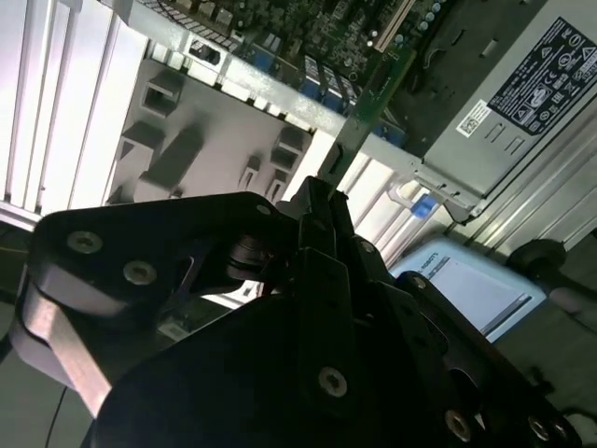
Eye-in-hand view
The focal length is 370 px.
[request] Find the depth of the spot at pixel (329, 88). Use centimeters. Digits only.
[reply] 30.7
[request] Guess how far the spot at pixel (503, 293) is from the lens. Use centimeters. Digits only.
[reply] 53.9
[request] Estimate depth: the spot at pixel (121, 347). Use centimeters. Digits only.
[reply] 6.9
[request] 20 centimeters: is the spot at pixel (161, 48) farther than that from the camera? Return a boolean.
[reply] true
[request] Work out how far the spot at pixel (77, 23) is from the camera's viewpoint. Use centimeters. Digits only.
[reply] 38.0
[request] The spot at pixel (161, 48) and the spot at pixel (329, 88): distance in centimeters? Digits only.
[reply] 20.7
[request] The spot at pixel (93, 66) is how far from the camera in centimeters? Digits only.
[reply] 40.3
